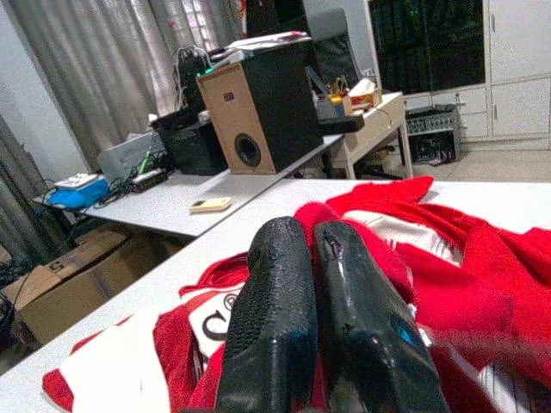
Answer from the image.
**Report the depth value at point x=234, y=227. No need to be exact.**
31 inches

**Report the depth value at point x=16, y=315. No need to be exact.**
43 inches

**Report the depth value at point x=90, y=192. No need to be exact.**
51 inches

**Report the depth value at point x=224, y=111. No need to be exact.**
40 inches

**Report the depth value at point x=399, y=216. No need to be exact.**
18 inches

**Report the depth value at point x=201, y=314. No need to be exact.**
14 inches

